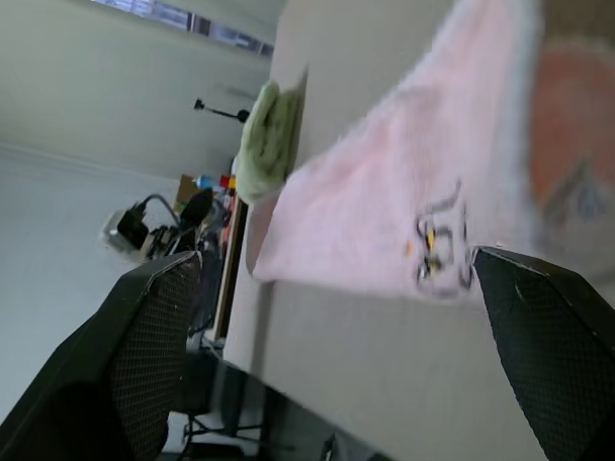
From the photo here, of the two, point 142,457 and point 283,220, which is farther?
point 283,220

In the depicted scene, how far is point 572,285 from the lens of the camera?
2.86 inches

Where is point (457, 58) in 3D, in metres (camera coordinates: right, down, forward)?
(0.074, -0.086, 0.198)

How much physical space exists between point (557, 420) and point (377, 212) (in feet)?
0.618

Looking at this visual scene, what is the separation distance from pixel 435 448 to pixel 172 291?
0.153 meters

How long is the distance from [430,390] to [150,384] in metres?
0.154

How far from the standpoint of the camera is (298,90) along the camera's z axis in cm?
58.8

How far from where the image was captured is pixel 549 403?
7.2 cm

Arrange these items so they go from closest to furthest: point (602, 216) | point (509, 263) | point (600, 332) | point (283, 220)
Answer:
point (600, 332), point (509, 263), point (602, 216), point (283, 220)

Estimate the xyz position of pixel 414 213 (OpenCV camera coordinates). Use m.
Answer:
(0.057, -0.009, 0.215)

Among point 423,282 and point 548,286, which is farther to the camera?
point 423,282

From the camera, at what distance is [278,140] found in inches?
21.75

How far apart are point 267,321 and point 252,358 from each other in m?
0.075

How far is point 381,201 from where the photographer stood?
0.250 meters

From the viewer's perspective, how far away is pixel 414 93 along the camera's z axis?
229 millimetres

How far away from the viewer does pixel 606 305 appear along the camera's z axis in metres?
0.068

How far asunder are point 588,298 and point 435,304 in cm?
12.8

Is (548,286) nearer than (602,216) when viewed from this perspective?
Yes

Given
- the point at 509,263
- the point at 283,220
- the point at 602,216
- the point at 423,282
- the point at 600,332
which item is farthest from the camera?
the point at 283,220

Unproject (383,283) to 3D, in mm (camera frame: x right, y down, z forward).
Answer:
(45, 31, 238)

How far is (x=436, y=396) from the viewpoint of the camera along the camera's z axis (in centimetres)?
18.3

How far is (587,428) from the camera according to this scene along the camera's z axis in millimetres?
63

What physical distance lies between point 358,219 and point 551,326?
0.685 feet
